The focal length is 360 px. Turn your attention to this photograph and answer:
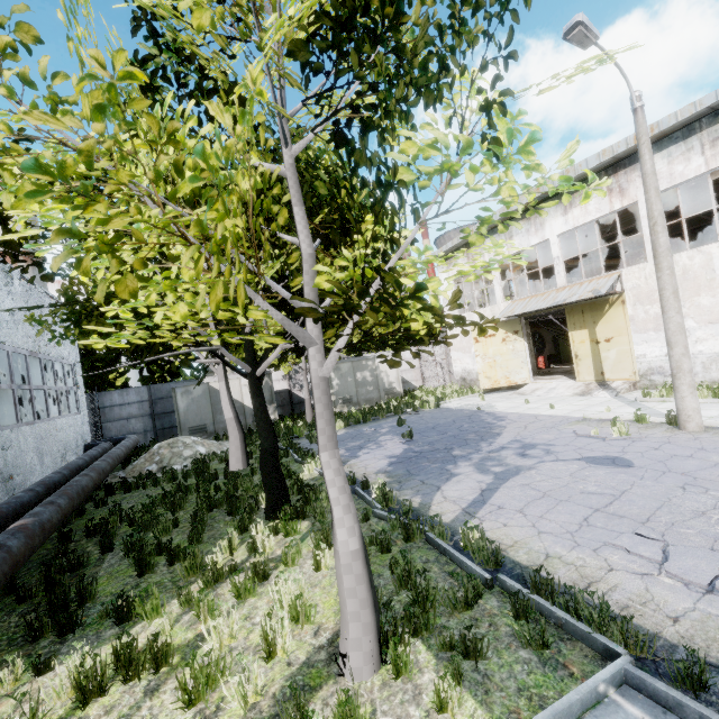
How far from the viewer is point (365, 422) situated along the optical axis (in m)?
18.4

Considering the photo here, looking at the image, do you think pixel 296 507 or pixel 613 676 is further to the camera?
pixel 296 507

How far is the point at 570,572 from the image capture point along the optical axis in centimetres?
455

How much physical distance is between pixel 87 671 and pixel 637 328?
19737mm

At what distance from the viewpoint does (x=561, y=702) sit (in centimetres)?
282

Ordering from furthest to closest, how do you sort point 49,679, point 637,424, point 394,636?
point 637,424
point 49,679
point 394,636

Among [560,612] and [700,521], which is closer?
[560,612]

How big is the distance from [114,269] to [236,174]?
3.62ft

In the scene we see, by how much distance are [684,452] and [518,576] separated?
20.2 feet

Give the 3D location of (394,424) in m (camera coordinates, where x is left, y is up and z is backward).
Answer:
(-1.65, -3.02, -16.80)

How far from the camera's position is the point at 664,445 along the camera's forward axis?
8547mm

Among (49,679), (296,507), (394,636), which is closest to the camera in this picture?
(394,636)

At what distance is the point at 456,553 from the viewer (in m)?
5.12

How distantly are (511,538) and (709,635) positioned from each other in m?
2.37

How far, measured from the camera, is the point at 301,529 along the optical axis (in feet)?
23.0

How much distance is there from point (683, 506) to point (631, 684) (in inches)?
157

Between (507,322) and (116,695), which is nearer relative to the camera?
(116,695)

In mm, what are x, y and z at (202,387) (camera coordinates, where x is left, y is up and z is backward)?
(8780, -1542, -20141)

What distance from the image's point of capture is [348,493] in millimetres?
3660

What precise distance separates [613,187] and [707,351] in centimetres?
784

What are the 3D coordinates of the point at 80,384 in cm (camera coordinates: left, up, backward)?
(1359, -123, -1750)

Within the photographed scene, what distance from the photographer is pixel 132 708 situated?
11.6 ft

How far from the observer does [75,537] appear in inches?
333
